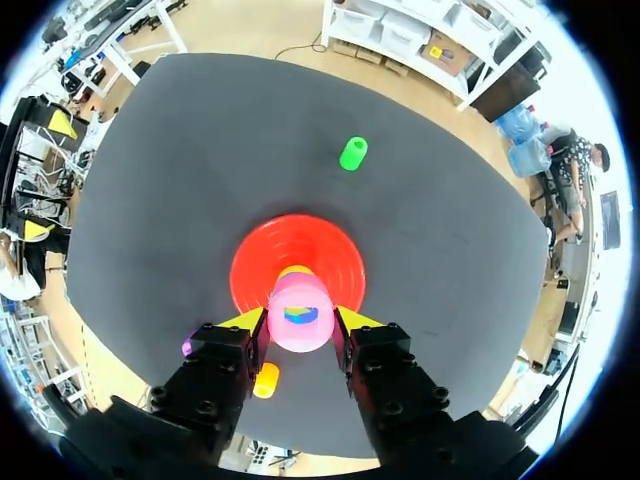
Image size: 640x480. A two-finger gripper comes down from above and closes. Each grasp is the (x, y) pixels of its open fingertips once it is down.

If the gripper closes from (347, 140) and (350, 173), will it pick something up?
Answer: Yes

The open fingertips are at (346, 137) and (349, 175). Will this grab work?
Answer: Yes

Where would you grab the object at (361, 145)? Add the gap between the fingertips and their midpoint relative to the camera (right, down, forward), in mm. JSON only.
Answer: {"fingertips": [[336, 148], [367, 165]], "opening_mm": 46, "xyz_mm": [57, -99, 257]}

